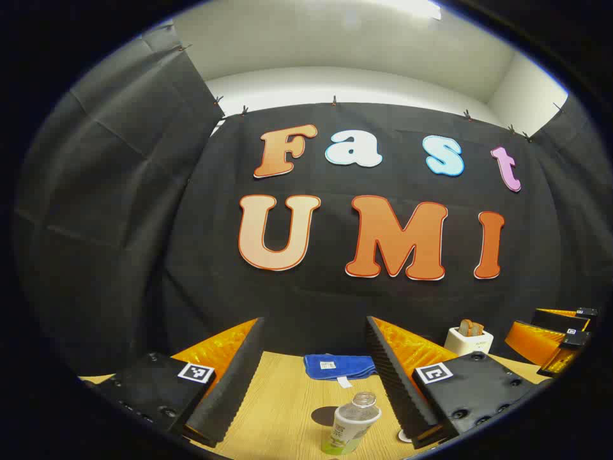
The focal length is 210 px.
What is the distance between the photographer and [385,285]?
596 mm

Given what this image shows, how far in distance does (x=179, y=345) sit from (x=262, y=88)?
1781 millimetres

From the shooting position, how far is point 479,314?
0.490 metres

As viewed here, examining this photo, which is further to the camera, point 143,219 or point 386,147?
point 386,147

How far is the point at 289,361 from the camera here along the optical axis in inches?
22.44

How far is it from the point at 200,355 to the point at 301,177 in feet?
2.406

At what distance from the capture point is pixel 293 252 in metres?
0.657

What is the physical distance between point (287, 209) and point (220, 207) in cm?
28.1

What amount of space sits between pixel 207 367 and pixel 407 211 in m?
0.703

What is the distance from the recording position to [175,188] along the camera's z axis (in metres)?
0.746

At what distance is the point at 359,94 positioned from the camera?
93.6 cm

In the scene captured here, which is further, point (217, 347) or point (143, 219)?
point (143, 219)

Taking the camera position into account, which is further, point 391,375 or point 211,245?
point 211,245

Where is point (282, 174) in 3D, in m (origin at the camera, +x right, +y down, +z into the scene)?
(-0.095, -0.246, 0.771)

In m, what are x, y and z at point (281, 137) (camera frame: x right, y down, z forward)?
(-0.119, -0.480, 0.846)

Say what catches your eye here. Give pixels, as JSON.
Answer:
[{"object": "water bottle", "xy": [351, 429]}]

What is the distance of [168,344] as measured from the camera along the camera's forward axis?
2.032 ft

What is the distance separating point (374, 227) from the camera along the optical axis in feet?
2.067
